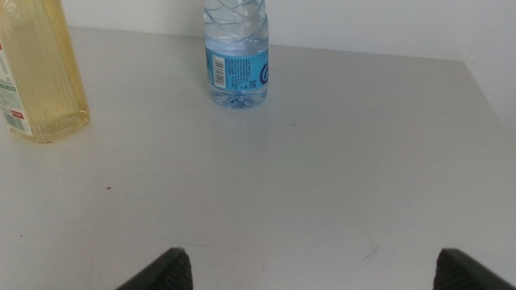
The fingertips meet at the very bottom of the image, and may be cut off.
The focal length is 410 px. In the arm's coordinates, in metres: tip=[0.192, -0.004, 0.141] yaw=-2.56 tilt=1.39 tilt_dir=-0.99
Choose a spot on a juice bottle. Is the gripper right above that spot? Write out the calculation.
Juice bottle: pixel (38, 83)
Spot straight below the gripper: below the image
Offset right in the image ≈ -0.227 m
Offset up in the image ≈ 0.258 m
Image right, in the arm's axes = (cos(yaw), sin(yaw)) = (cos(-2.56), sin(-2.56)) = (-0.836, -0.549)
Image up, in the arm's axes = (-sin(yaw), cos(yaw)) = (0.549, -0.836)
Move = offset right × image right + offset up × image up = -0.227 × (-0.836, -0.549) + 0.258 × (0.549, -0.836) = (0.331, -0.091) m
New position = tip + move = (0.192, -0.004) + (0.331, -0.091) = (0.523, -0.095) m
Length of the move = √(0.331² + (-0.091)²) = 0.343 m
Lined up (within 0.02 m)? 0.343 ≥ 0.02, so no
